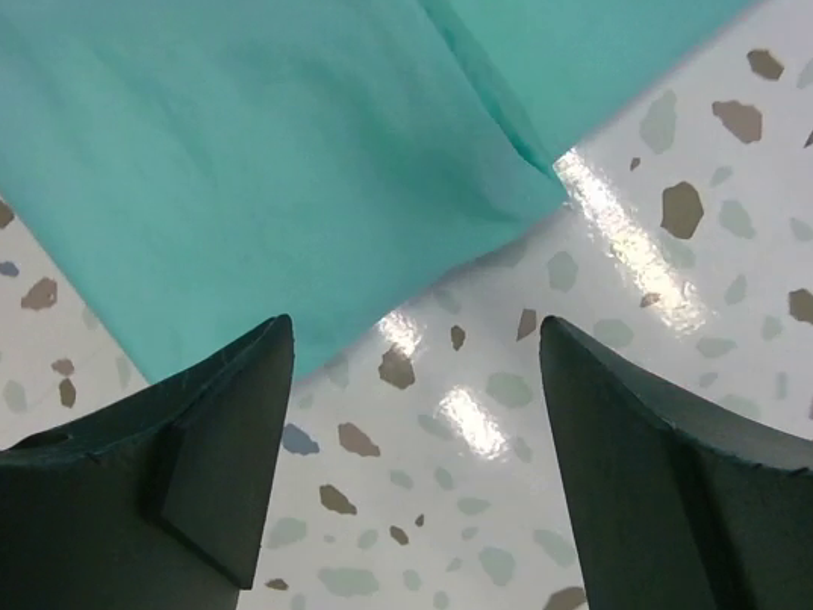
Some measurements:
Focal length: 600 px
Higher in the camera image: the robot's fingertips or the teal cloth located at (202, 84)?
The teal cloth located at (202, 84).

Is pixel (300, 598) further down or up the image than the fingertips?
Down.

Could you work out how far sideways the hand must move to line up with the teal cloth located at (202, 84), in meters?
Left by 0.083 meters.

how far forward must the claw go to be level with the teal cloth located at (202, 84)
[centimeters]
About 11.7 centimeters.

